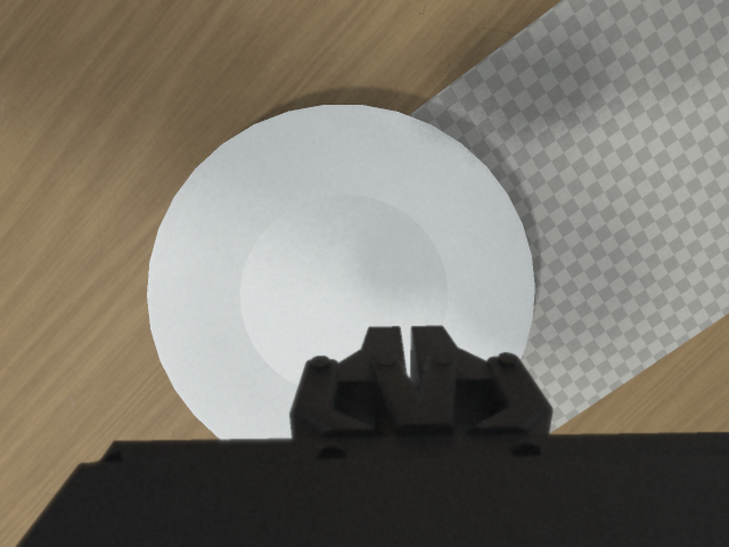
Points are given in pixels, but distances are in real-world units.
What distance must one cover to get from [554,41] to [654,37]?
0.06 metres

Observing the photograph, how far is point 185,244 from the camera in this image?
25.2 centimetres

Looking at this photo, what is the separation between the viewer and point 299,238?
268 millimetres

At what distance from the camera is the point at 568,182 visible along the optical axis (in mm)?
275

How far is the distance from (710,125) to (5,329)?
17.30 inches

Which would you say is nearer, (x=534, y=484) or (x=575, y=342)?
(x=534, y=484)

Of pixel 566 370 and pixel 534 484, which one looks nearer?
pixel 534 484

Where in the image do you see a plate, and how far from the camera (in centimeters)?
[328,258], 27.1 centimeters

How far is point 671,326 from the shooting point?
299 mm

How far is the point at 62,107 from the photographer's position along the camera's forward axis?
249 millimetres

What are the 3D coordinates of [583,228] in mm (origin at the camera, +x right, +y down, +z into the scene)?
(135, -28, 282)

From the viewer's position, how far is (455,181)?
0.837ft

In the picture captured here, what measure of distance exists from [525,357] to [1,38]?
13.80 inches

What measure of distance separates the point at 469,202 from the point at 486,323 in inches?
2.92

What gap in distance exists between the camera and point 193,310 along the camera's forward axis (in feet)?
0.86

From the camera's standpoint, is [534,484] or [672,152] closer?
[534,484]

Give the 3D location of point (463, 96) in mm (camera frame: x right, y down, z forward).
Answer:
(56, -101, 261)

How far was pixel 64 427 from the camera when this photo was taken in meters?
0.29
